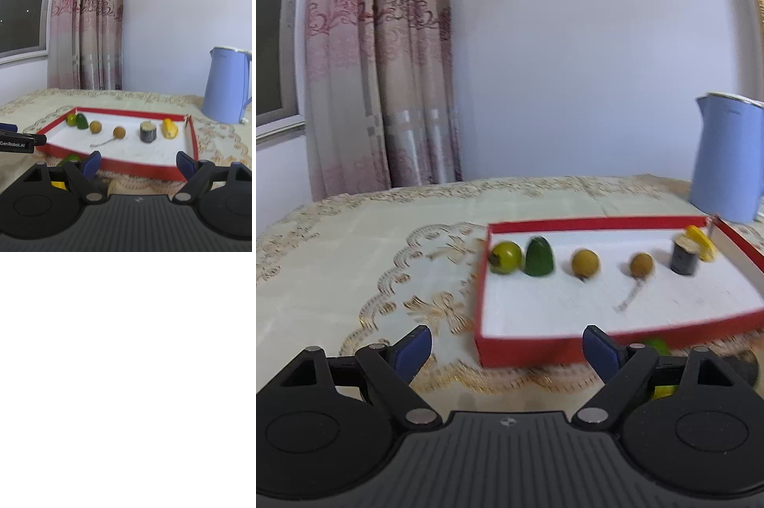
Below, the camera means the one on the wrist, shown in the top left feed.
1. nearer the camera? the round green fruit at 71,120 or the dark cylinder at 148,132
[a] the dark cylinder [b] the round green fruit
[a]
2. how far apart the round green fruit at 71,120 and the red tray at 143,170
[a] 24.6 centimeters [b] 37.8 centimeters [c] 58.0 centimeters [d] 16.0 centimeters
[a]
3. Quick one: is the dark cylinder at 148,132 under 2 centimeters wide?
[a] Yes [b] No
[b]
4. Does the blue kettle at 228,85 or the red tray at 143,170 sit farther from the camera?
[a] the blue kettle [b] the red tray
[a]
